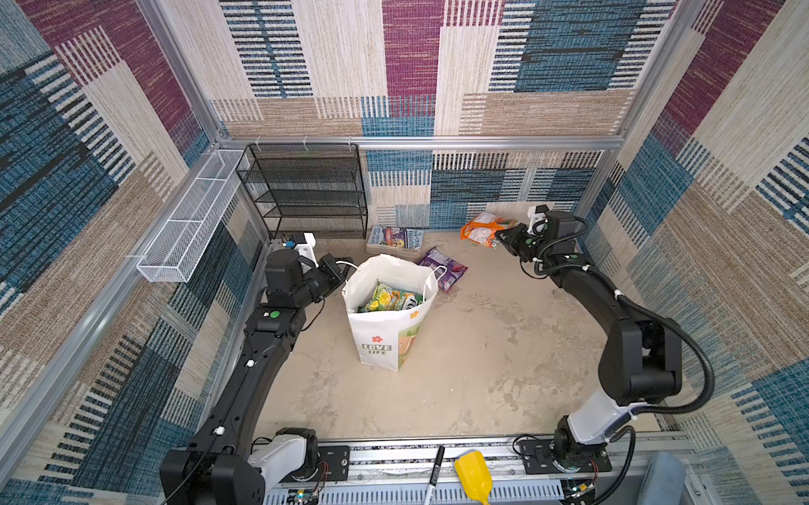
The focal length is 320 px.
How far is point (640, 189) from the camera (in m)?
0.920
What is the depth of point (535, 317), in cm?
100.0
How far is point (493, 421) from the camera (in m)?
0.808
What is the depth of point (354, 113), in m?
0.919
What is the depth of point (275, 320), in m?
0.540
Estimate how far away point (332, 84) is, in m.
0.853
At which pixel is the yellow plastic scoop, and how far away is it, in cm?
(474, 471), 73.3 cm
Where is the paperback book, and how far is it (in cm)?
(400, 237), 119.3 cm
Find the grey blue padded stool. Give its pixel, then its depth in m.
(664, 482), 0.695 m
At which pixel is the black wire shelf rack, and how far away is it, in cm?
(288, 179), 107.6 cm
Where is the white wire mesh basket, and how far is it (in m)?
(208, 192), 0.861 m
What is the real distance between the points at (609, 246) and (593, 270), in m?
0.550
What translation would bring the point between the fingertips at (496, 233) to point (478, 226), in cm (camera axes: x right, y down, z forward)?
-3.7, -2.7, 5.9
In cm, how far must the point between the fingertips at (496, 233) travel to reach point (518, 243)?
10.4
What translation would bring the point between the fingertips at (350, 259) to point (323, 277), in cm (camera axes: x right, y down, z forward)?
-3.9, 3.8, -10.1
